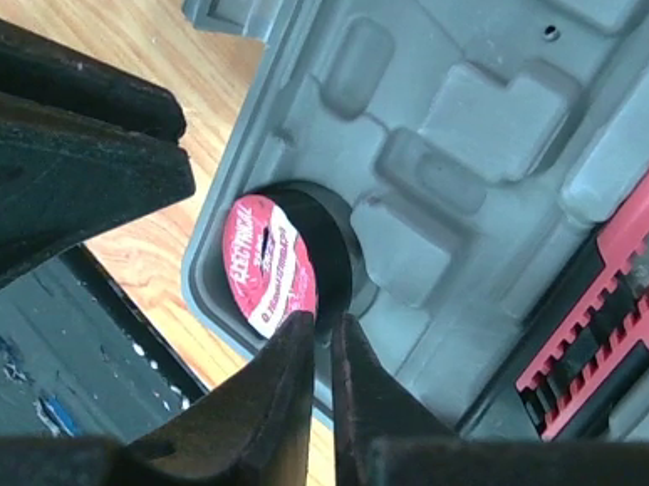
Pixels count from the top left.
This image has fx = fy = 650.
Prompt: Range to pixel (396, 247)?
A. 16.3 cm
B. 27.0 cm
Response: A

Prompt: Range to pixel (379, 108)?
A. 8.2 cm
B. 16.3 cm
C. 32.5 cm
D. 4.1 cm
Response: B

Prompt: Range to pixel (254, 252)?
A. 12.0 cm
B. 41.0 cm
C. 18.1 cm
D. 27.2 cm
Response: C

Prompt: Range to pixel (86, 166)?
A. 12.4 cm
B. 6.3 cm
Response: A

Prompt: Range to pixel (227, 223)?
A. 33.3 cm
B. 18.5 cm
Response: B

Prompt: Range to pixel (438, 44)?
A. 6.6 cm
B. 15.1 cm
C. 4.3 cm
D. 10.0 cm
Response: B

